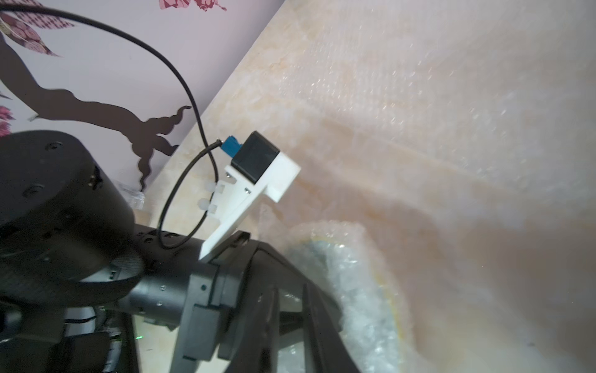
pixel (478,239) vs pixel (306,83), which is further away
=> pixel (306,83)
what's the real distance pixel (187,322) to pixel (531,137)
Roughly is fine.
=> approximately 29 cm
Measure the straight-line distance from pixel (478,239) to pixel (507,190). Roughly is fine.
=> approximately 5 cm
Which has the larger distance to the camera, pixel (81,172) or pixel (531,137)?
=> pixel (531,137)
ok so pixel (507,190) and pixel (187,322), which one is further away from the camera in this shot
=> pixel (507,190)
